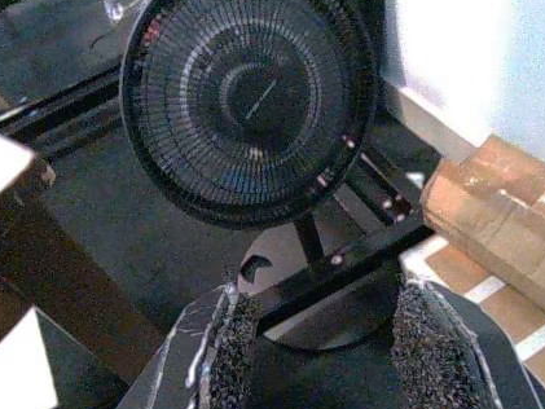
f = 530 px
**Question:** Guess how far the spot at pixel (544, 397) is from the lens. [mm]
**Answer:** The camera is 70 millimetres from the spot at pixel (544, 397).

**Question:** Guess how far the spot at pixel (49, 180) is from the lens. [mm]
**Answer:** The camera is 277 millimetres from the spot at pixel (49, 180).

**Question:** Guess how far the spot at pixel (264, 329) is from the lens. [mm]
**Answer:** The camera is 863 millimetres from the spot at pixel (264, 329).

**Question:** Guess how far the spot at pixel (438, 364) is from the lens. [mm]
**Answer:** The camera is 85 millimetres from the spot at pixel (438, 364).

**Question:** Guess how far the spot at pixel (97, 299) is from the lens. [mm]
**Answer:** The camera is 332 millimetres from the spot at pixel (97, 299).

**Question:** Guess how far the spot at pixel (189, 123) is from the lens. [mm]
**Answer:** The camera is 653 millimetres from the spot at pixel (189, 123).

